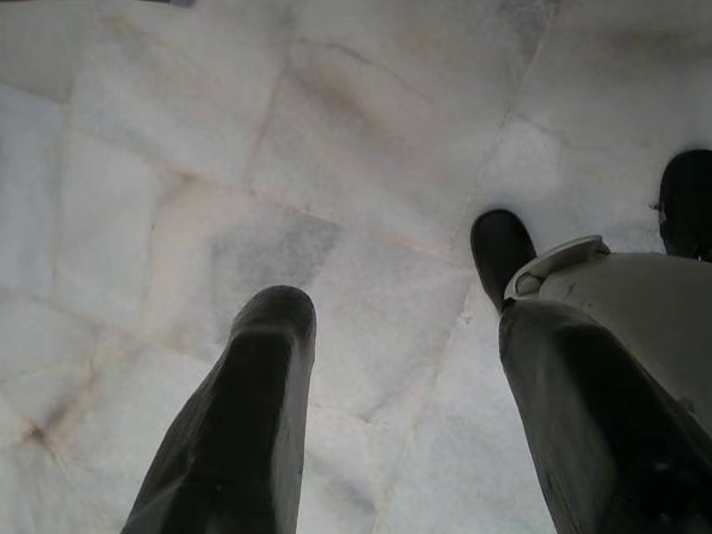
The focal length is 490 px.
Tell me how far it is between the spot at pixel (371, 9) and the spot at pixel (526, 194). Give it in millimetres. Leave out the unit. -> 304
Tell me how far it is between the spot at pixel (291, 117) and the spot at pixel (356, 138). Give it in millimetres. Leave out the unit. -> 92
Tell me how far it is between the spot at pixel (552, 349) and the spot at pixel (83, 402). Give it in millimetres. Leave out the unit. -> 875
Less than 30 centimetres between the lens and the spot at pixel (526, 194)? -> nope
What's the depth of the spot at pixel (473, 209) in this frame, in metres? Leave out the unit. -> 0.623
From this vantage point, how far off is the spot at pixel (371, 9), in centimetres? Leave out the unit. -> 61.2
